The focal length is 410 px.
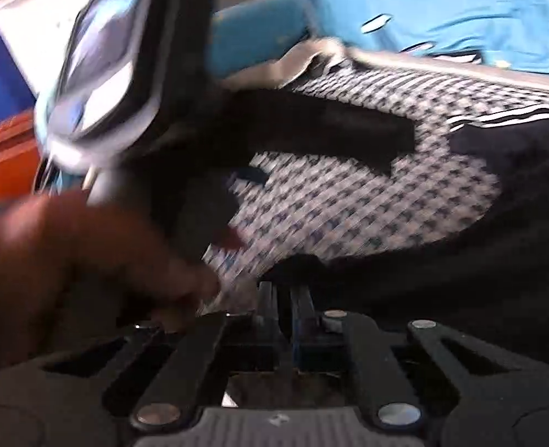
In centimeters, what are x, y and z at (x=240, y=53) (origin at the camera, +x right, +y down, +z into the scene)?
(-6.2, -30.9, 70.3)

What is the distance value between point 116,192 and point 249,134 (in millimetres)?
60

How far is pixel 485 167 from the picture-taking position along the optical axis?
37.8 cm

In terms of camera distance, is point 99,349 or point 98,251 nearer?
point 99,349

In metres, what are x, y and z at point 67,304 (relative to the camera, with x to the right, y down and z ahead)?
(-0.078, 0.032, 0.139)

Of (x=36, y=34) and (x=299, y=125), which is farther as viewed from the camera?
(x=36, y=34)

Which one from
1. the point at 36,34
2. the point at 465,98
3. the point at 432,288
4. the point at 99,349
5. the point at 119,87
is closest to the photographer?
the point at 99,349

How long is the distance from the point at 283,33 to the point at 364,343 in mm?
782

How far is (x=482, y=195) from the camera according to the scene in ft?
1.123

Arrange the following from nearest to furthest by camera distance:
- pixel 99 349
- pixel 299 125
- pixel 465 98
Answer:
pixel 99 349 → pixel 299 125 → pixel 465 98

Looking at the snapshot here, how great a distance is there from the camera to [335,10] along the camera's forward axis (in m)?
0.757

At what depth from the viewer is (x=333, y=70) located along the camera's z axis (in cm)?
71.6

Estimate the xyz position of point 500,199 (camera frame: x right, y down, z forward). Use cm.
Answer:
(20.0, -1.9, 32.3)

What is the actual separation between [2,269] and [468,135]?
42.0cm

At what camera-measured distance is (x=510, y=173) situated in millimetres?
339

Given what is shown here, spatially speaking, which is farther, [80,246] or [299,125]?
[299,125]

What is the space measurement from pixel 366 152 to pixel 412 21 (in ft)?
1.984

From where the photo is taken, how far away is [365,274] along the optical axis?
29.9 cm

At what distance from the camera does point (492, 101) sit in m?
0.459

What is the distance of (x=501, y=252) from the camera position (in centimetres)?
26.9

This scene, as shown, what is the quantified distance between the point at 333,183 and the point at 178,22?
313 millimetres

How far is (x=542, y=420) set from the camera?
0.049 meters

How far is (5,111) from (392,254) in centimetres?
81.7
